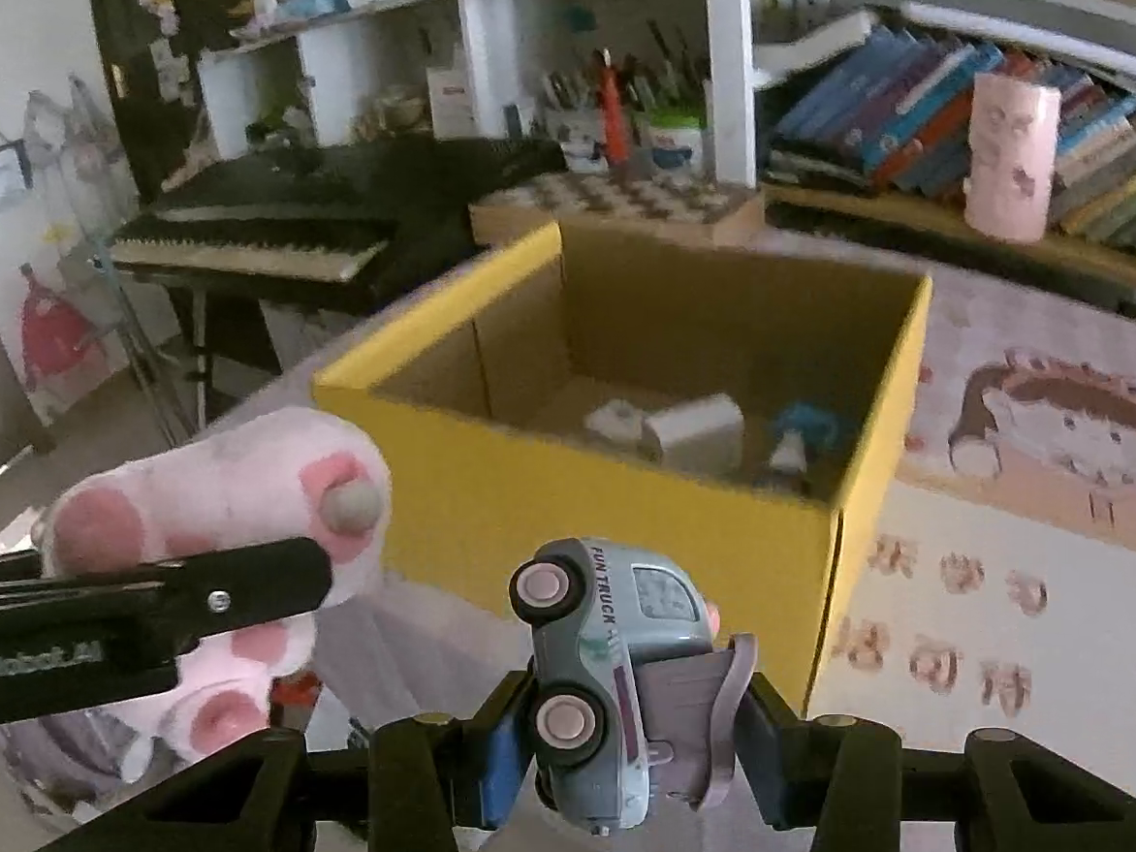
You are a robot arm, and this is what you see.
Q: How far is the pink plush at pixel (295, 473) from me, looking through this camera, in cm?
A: About 17.2 centimetres.
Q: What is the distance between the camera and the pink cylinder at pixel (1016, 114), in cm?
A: About 52.6 centimetres.
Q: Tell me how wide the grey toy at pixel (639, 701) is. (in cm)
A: About 3.8 centimetres.
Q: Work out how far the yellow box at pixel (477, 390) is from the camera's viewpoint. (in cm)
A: About 41.7 centimetres.
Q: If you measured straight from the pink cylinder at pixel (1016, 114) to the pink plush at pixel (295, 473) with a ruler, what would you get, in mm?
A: About 673 millimetres.
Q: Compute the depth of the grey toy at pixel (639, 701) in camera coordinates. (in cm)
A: About 12.4 centimetres.
